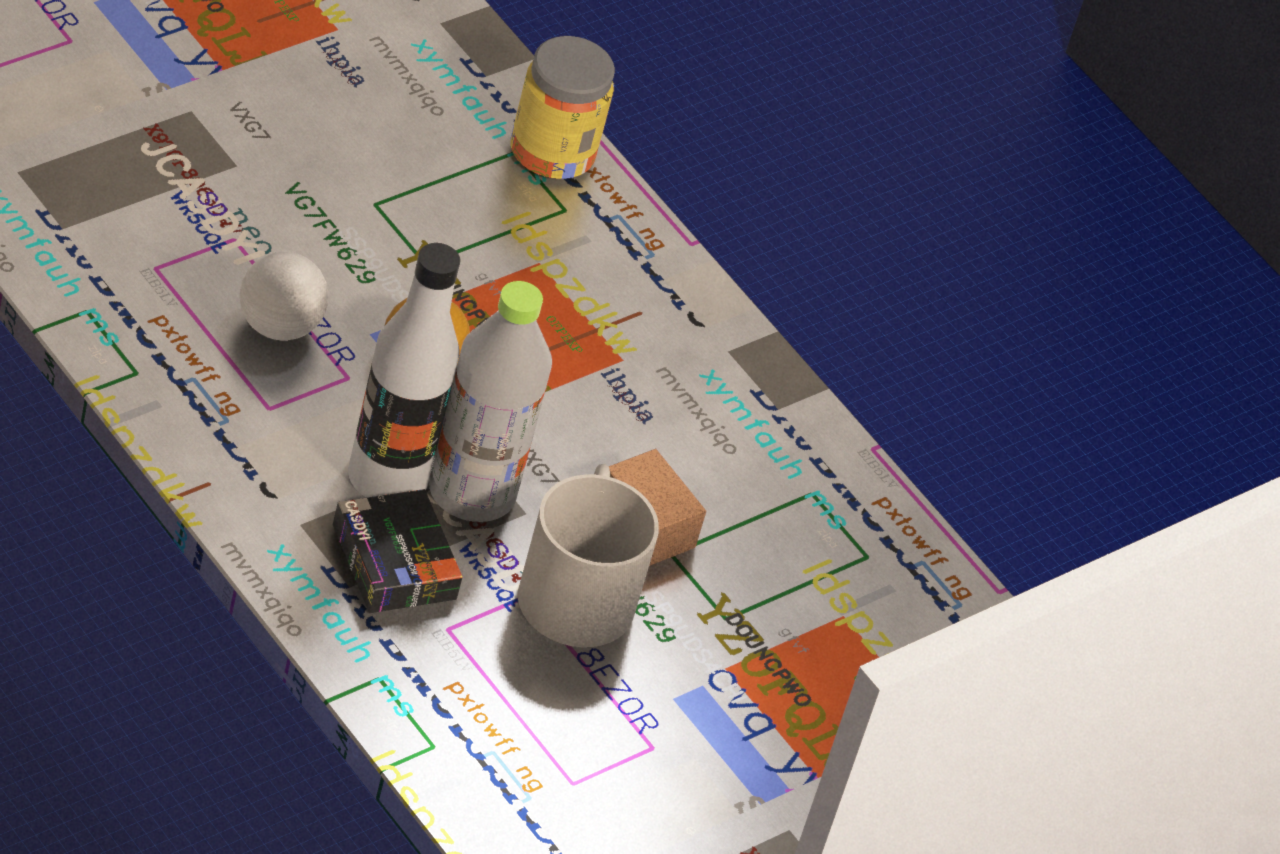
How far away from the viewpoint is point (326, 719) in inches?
146.89

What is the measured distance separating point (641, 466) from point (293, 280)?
293 mm

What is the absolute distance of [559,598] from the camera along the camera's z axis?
148.50 inches

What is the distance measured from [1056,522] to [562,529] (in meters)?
1.512

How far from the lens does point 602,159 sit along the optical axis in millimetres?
4148

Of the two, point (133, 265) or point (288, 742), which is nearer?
point (133, 265)

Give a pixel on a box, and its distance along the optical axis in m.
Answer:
(397,551), 3.796 m

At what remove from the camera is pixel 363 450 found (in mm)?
3835

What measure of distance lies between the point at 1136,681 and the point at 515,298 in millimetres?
623

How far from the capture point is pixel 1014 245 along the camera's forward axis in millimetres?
5523

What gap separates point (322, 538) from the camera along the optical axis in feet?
12.554

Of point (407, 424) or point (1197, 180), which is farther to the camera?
point (1197, 180)

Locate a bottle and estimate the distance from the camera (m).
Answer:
(409, 383), 3.765 m

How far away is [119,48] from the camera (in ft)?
13.541

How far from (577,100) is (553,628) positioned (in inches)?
18.70

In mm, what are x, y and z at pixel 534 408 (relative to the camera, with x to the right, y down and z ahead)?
(-76, -13, 3794)

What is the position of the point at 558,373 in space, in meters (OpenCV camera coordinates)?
(-0.062, -0.040, 3.983)

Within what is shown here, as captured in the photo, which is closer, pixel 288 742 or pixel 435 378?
pixel 435 378

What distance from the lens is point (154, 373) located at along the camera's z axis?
3.903 meters
